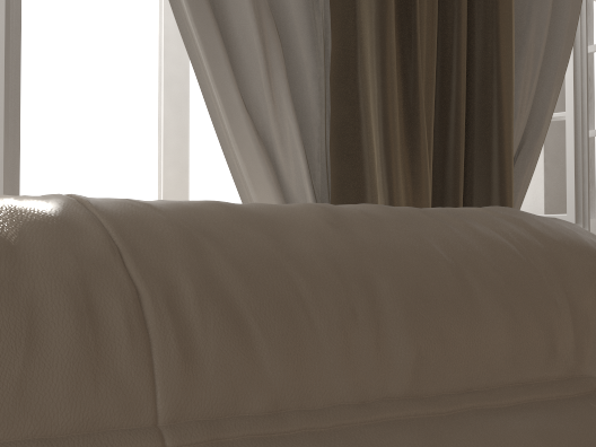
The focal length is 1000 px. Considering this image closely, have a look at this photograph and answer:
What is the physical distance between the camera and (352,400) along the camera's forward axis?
106cm

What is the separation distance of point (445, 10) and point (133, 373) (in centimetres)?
146

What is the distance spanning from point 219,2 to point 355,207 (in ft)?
2.44

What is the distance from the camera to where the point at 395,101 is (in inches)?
76.4

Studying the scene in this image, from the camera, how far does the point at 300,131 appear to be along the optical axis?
2.05 metres

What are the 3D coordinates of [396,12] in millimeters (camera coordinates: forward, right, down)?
(2038, 200, -427)

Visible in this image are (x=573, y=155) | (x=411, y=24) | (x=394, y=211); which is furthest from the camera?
(x=573, y=155)

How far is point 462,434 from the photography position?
1.09 meters

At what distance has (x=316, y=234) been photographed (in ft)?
3.87

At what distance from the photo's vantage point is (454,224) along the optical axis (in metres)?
1.35

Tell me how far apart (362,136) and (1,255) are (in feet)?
3.80

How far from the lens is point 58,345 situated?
34.9 inches

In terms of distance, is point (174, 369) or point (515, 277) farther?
point (515, 277)

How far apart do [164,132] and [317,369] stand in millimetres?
1794

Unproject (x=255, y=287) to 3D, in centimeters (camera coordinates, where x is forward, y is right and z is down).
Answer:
(105, -4, 7)

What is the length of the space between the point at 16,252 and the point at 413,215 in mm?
588

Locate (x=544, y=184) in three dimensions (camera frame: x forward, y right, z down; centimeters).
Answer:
(294, 71, -11)

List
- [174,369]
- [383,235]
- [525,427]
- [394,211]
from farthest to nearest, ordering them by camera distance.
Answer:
1. [394,211]
2. [383,235]
3. [525,427]
4. [174,369]

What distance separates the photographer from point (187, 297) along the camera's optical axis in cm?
99

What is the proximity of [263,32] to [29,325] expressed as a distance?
3.79ft

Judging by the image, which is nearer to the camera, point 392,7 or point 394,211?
point 394,211

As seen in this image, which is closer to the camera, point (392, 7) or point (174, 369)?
point (174, 369)

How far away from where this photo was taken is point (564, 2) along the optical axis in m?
2.46
